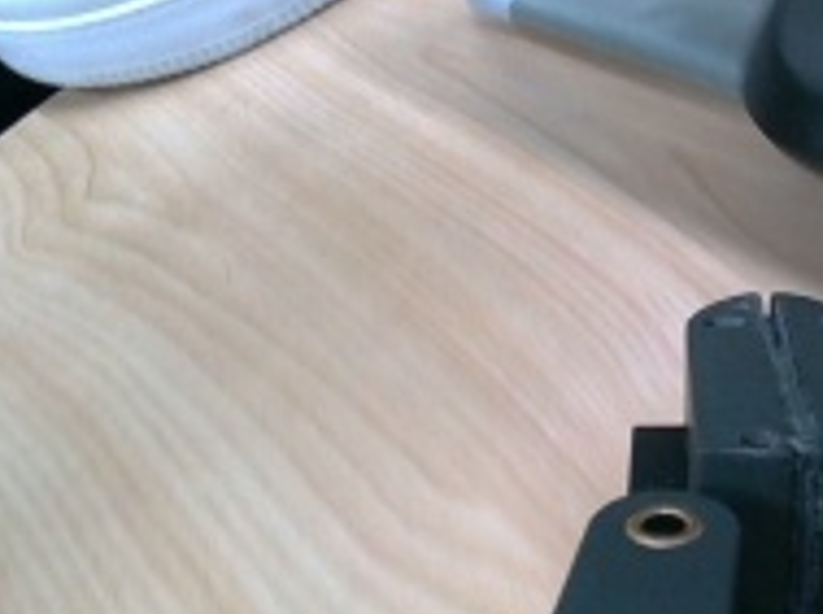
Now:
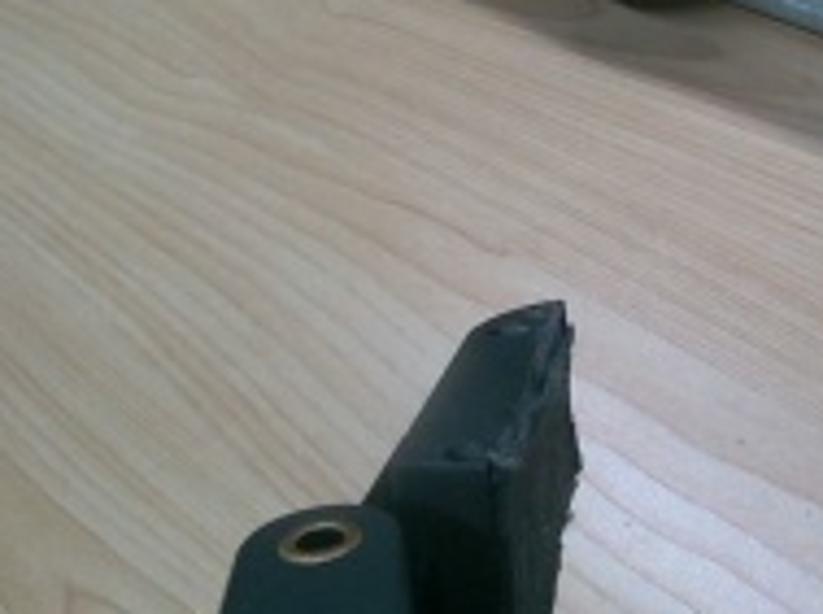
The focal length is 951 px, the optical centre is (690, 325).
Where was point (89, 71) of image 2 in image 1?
[305, 466]
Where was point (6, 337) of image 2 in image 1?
out of view
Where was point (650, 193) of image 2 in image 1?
out of view
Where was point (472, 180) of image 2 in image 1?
out of view
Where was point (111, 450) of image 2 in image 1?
out of view
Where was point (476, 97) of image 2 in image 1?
out of view
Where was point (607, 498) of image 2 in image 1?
out of view
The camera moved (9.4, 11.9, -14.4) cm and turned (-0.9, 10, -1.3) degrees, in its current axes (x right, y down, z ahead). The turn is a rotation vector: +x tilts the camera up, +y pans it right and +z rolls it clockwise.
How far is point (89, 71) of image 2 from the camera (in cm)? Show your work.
Match in image 1: (305, 466)
Lens distortion: small
Without the rotation = (305, 466) rotated by (0.9, -10, 1.3) degrees = (93, 452)
Disparity in y = 452 - 71 = 381 px
Pixels from centre = 452 - 325 = 127 px
Depth = (focal length · move down - pixels from centre · move ahead) / disparity = (951 · 11.9 - 127 · (-14.4)) / 381 = (11316.9 - (-1828.8)) / 381 = 13145.7 / 381 = 34.5 cm
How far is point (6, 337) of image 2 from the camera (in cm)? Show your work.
Match in image 1: out of view, so can't triangulate
Estimated depth ≈ 26.7 cm
